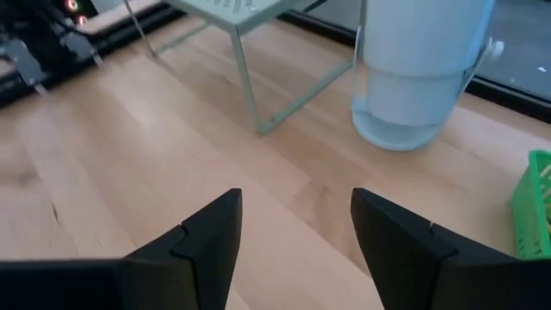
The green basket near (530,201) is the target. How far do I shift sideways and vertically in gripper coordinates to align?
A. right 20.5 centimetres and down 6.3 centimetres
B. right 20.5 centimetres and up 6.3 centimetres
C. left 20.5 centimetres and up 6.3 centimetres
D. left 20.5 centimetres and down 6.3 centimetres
A
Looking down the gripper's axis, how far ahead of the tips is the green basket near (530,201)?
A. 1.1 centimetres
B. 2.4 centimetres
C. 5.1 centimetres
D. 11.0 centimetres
D
